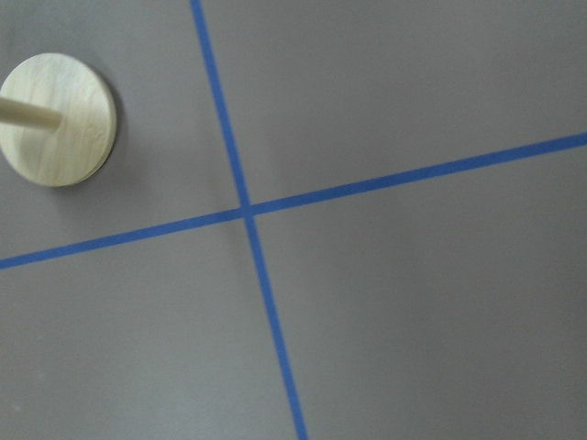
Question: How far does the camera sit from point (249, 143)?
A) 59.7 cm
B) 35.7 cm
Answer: B

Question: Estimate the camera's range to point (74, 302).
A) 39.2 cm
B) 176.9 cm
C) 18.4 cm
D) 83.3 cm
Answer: A

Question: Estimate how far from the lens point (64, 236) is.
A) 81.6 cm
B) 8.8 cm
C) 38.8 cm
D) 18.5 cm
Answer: C

